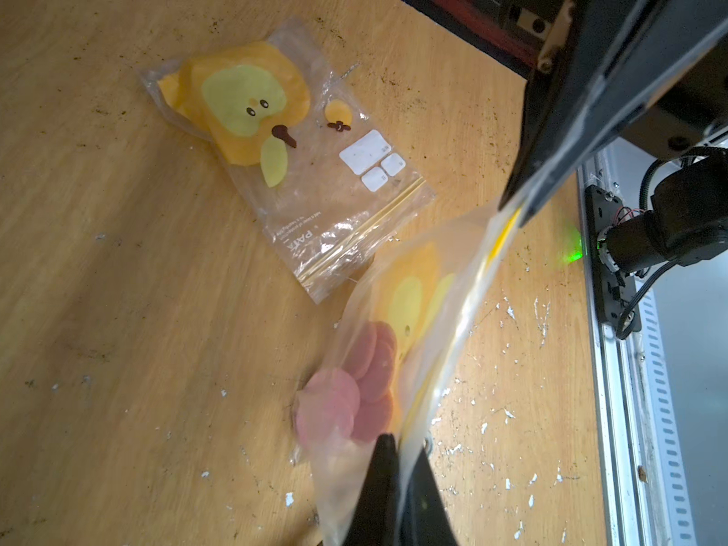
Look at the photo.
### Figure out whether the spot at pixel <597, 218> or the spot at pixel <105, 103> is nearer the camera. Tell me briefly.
Going with the spot at pixel <105, 103>.

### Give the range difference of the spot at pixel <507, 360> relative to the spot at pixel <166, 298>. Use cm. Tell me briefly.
About 7.1 cm further away.

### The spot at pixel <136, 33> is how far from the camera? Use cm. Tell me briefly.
Estimated at 28.7 cm.

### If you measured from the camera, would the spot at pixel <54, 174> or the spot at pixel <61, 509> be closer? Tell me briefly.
The spot at pixel <61, 509>, I think.

